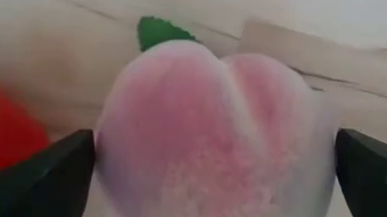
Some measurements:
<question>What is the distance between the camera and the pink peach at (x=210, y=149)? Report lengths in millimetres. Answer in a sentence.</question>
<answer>From where the picture was taken, the pink peach at (x=210, y=149) is about 101 mm away.</answer>
